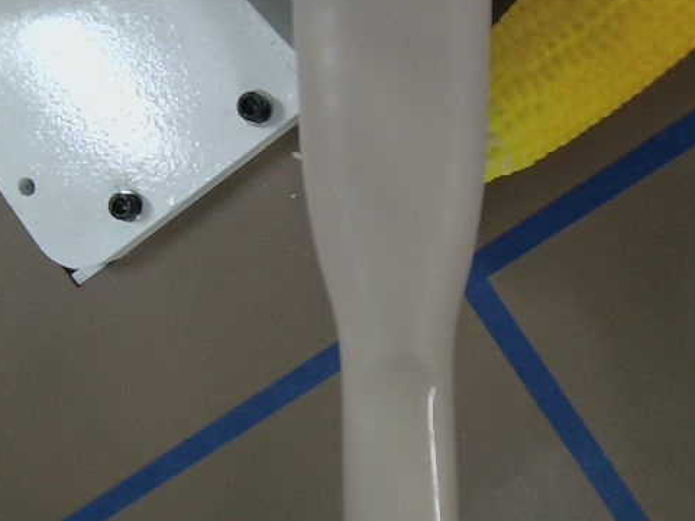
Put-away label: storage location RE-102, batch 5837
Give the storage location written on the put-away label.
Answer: The storage location is RE-102.
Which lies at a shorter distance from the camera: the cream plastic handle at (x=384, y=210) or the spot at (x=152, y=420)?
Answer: the cream plastic handle at (x=384, y=210)
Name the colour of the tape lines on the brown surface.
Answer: The tape lines are blue.
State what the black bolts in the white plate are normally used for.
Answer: They are normally used to fasten parts firmly together.
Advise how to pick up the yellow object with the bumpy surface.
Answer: Grip it gently around its sides with even pressure so that it doesn't slip or get crushed.
